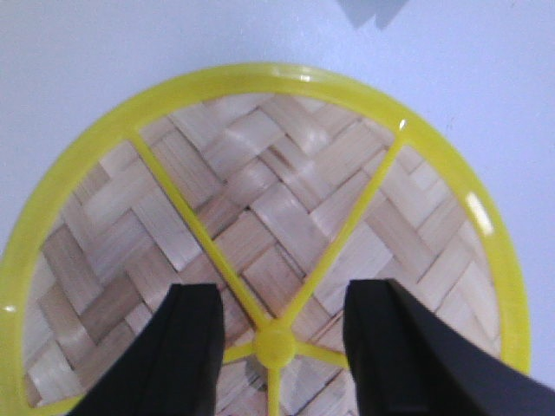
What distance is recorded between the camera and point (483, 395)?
68 mm

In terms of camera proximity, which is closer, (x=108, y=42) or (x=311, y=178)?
(x=311, y=178)

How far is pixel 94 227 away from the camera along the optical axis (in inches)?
6.78

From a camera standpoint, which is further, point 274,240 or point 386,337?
point 274,240

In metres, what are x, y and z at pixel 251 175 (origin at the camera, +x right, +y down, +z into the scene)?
(-0.010, -0.009, 0.171)

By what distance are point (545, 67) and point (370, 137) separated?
9.89 inches

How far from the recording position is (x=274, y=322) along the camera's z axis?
0.16 metres

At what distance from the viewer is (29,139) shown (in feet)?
1.04

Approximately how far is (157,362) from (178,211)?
0.09 metres

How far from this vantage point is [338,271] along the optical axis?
0.17m

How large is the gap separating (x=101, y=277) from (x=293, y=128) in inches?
3.88

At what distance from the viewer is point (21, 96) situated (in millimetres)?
322

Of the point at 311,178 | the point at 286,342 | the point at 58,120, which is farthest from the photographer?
the point at 58,120

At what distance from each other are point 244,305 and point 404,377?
0.09m

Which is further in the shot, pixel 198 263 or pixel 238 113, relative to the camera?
pixel 238 113

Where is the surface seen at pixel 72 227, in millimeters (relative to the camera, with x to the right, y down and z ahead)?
(-83, 12, 177)

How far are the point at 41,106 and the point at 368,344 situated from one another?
0.32 meters

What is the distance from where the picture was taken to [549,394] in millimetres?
69

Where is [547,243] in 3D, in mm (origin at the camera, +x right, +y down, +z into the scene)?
(205, 35, 324)

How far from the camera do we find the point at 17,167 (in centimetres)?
31.2

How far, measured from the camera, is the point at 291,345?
0.508 feet

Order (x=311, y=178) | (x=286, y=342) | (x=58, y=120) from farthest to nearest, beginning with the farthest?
1. (x=58, y=120)
2. (x=311, y=178)
3. (x=286, y=342)

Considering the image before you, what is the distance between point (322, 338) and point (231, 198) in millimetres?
63
